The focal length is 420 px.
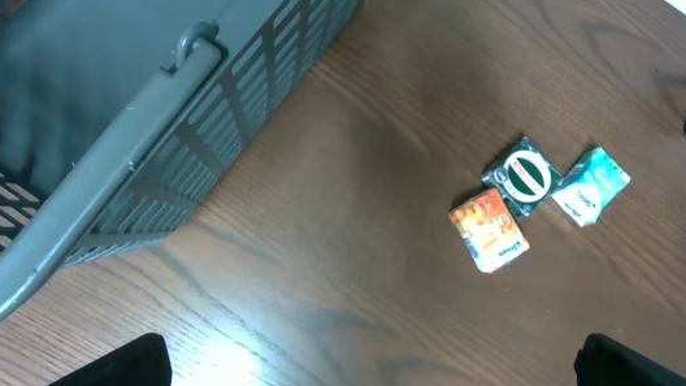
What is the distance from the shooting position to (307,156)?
0.446m

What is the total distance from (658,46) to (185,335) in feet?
2.106

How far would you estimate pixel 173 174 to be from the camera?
0.279 metres

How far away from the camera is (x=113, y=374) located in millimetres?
80

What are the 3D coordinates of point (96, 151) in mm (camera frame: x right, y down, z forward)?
(-101, -17, 180)

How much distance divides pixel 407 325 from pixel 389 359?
0.039 m

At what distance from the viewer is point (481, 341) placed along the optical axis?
1.416 feet

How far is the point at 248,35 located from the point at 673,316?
1.763 feet

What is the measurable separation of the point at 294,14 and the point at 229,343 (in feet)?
1.001

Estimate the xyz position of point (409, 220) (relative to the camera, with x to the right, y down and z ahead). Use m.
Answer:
(0.072, 0.029, 0.445)

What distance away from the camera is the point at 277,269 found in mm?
425

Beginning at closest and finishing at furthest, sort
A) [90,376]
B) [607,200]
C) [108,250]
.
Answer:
1. [90,376]
2. [108,250]
3. [607,200]

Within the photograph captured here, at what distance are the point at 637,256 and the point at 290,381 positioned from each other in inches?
16.17

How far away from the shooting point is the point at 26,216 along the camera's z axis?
379mm

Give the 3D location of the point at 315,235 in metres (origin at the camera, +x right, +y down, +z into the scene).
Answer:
(-0.028, 0.044, 0.433)

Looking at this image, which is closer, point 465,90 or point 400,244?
point 400,244

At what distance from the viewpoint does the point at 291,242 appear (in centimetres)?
43.1

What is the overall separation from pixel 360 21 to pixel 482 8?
0.485ft

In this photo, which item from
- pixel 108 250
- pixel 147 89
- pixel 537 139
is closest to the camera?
pixel 147 89

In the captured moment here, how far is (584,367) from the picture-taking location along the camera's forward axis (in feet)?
0.287

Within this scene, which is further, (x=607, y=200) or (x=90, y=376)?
(x=607, y=200)

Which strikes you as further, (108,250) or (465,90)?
(465,90)

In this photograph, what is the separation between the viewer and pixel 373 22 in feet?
1.564
